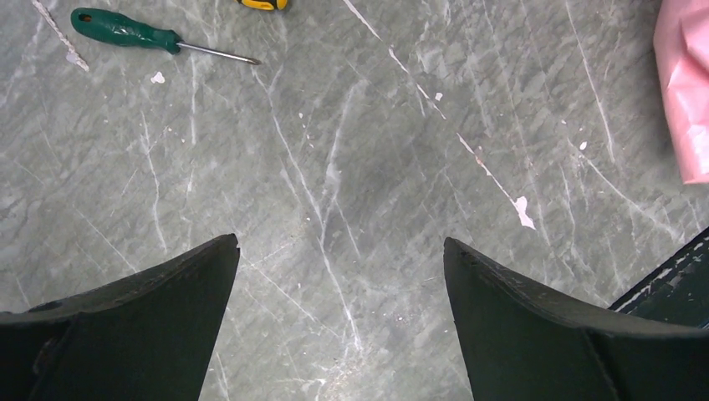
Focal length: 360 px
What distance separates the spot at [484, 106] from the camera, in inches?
roughly 13.1in

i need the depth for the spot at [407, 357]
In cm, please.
roughly 33.7cm

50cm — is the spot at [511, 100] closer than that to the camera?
yes

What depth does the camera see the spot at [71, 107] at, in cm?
roughly 33.1cm

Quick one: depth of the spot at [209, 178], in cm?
roughly 33.3cm

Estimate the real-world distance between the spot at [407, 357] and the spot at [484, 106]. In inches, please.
roughly 9.6in

